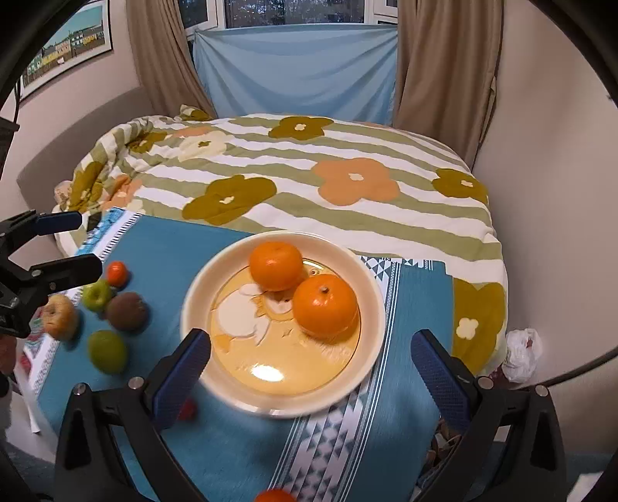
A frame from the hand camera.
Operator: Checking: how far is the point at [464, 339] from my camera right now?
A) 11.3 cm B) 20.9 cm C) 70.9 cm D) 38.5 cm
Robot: D) 38.5 cm
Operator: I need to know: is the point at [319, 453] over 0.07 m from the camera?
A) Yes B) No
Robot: A) Yes
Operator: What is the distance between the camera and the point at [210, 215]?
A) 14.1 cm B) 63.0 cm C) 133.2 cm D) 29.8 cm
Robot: B) 63.0 cm
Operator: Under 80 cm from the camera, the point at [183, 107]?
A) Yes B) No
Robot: B) No
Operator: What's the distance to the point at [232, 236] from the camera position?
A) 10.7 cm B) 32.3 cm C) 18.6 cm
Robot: B) 32.3 cm
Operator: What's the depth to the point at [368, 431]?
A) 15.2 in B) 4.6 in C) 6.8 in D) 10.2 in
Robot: C) 6.8 in
